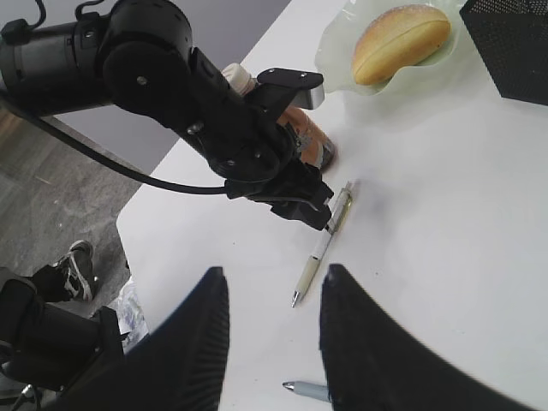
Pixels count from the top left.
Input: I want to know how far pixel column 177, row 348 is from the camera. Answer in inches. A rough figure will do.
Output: About 3 inches.
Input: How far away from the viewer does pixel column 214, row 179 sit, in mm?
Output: That's 668 millimeters.
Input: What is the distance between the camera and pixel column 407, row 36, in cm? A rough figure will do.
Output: The camera is 46 centimeters from pixel column 407, row 36.
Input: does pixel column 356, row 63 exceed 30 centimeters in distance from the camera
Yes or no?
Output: Yes
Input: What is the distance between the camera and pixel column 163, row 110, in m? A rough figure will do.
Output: 0.29 meters or so.
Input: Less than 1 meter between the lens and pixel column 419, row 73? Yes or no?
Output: Yes
